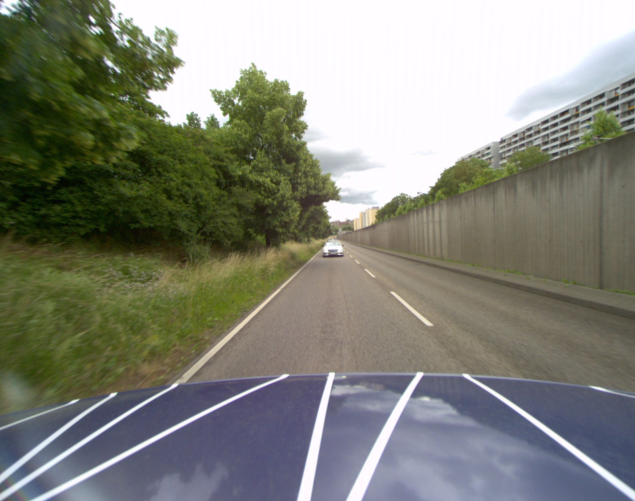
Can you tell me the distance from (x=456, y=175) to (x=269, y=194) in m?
72.1

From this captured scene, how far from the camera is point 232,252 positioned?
46.7ft

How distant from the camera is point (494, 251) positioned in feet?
31.0

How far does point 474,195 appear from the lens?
10521 millimetres

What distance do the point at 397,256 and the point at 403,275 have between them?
31.4ft

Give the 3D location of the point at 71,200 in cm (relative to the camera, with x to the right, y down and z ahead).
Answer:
(-576, -120, 649)

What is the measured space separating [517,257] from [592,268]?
2.48 metres

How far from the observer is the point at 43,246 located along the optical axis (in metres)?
6.27

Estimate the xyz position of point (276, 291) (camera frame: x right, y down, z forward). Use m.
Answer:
(-1.34, 1.37, 8.88)

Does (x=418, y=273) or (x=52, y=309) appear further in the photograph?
(x=418, y=273)

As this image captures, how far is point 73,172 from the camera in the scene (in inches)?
123

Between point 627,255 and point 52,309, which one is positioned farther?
point 627,255

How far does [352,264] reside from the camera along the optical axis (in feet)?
54.8

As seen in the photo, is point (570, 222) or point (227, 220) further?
point (227, 220)

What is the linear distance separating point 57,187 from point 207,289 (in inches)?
200

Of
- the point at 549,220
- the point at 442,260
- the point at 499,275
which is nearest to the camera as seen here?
the point at 549,220

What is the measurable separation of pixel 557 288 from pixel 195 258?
34.6 ft

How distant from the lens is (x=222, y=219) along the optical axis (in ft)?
37.2

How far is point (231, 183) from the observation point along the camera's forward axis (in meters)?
13.1

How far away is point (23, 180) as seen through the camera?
262cm

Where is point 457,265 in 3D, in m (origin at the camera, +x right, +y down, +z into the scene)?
(6.63, 0.72, 11.90)

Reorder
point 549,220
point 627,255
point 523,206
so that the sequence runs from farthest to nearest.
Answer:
point 523,206 > point 549,220 > point 627,255

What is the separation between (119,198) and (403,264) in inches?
524
